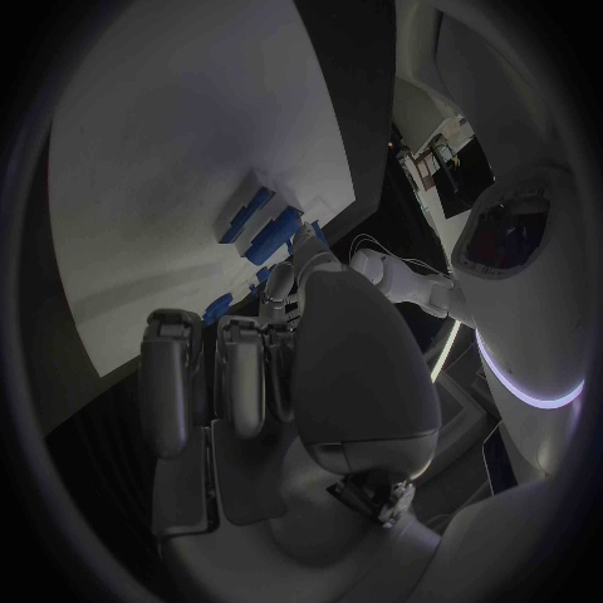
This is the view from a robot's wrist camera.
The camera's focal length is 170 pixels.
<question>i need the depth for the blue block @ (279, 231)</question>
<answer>Approximately 0.15 meters.</answer>
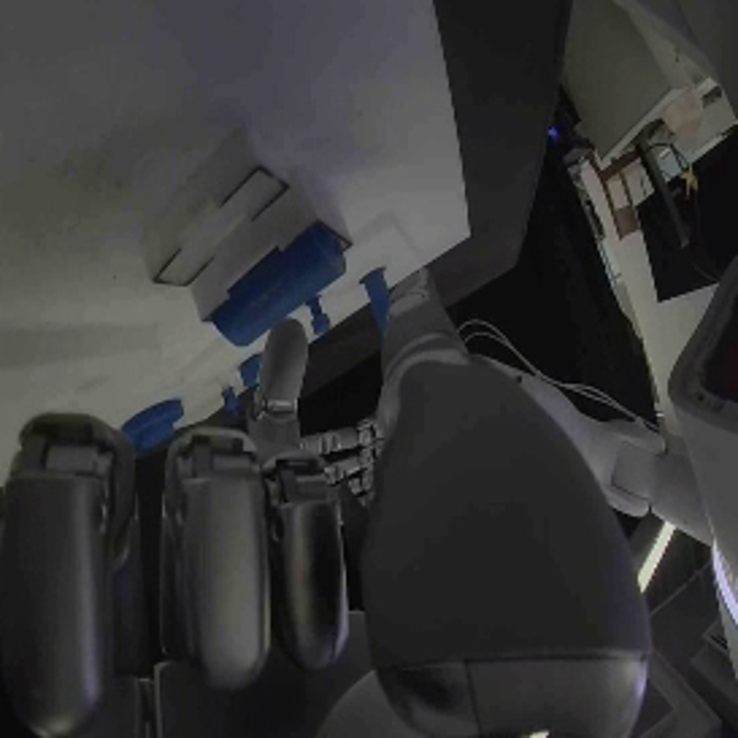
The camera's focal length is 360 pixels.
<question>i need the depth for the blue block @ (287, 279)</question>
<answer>Approximately 0.14 meters.</answer>
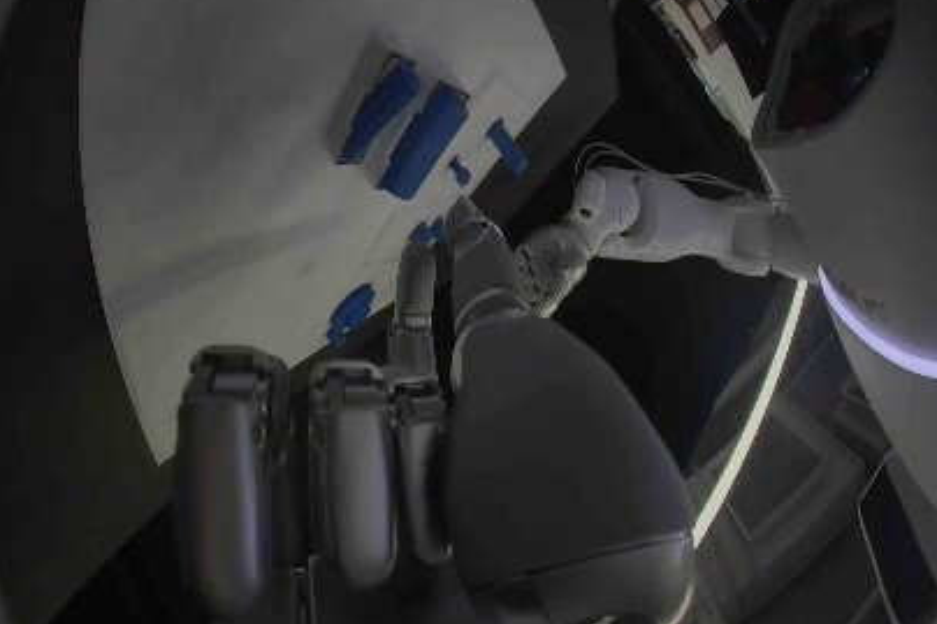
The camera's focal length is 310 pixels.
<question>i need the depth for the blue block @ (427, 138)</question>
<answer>Approximately 0.16 meters.</answer>
